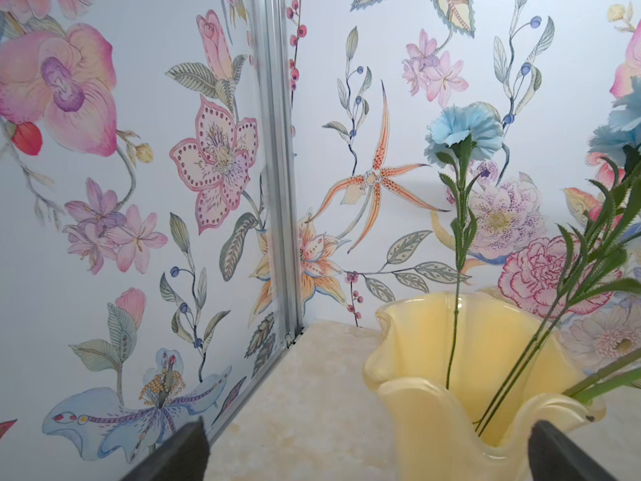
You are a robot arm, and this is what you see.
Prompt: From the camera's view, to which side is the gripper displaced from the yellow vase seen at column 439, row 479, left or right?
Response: left

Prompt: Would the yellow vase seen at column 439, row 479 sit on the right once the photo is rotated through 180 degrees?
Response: no

